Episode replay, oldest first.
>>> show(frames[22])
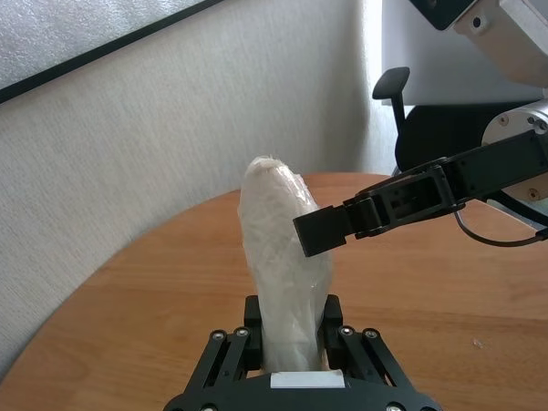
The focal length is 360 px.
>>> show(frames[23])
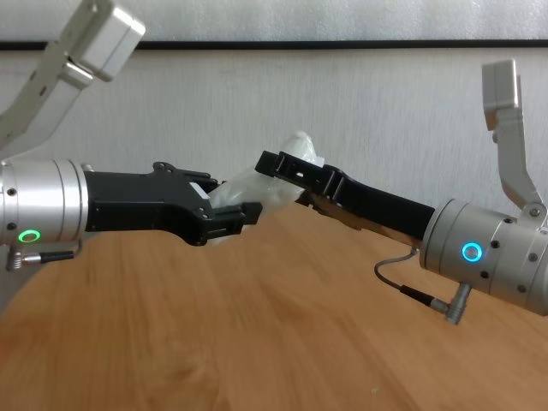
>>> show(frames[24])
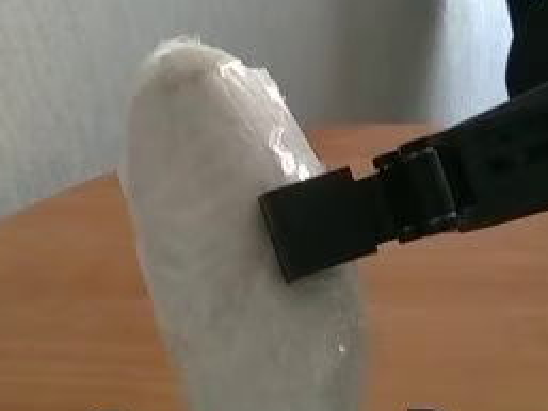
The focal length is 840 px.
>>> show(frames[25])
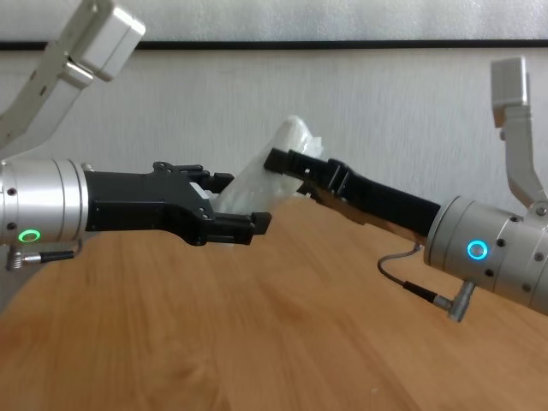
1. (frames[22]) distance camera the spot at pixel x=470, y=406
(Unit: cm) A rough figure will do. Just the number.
26
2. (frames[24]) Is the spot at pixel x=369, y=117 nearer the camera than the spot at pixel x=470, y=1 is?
Yes
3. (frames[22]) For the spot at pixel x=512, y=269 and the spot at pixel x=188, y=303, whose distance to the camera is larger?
spot at pixel x=188, y=303
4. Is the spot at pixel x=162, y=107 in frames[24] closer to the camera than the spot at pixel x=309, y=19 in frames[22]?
Yes
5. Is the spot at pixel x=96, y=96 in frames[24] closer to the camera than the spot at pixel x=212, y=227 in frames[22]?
No
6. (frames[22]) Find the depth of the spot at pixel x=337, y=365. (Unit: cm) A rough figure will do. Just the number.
14
